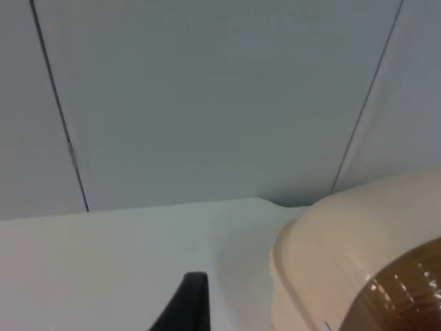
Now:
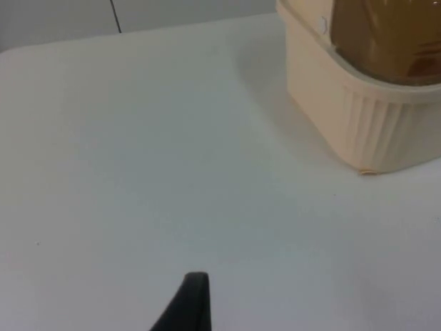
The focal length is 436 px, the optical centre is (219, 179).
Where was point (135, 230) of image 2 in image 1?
out of view
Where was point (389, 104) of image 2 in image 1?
out of view
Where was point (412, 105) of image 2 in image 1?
out of view
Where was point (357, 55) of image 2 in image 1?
out of view
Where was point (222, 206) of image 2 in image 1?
out of view
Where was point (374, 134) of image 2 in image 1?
out of view
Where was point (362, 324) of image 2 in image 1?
out of view
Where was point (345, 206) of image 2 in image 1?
out of view
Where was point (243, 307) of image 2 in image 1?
out of view
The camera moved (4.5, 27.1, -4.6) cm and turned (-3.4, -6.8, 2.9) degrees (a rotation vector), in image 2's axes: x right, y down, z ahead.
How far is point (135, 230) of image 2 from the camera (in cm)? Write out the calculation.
Same point in image 1: out of view, so can't triangulate
Estimated depth: about 44.4 cm
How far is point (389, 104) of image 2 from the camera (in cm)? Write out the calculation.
Same point in image 1: out of view, so can't triangulate
Estimated depth: about 40.2 cm
